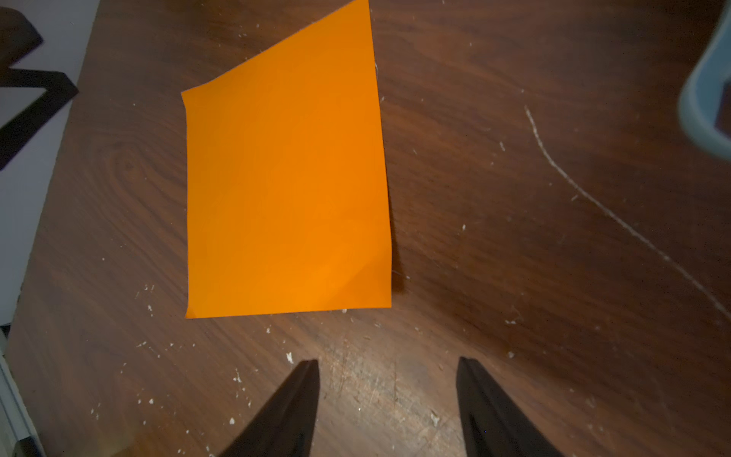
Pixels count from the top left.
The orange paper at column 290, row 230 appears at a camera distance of 18.4 cm.
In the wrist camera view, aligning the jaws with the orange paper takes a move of 6.3 cm left and 0.5 cm up.
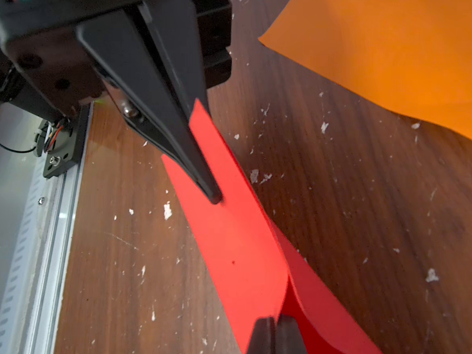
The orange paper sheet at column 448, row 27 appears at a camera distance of 15.7 cm.
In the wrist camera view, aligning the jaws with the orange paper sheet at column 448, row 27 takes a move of 10.6 cm right and 9.2 cm up.
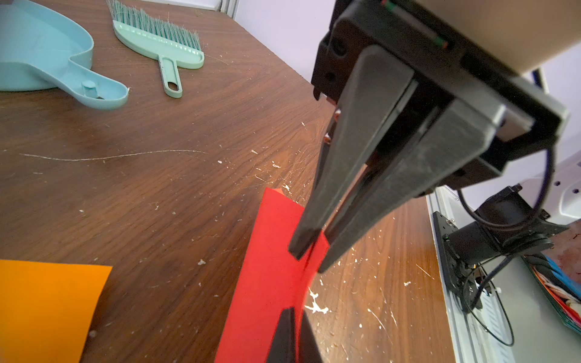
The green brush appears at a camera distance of 31.1 cm.
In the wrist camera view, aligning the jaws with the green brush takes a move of 19.6 cm left and 14.7 cm up.
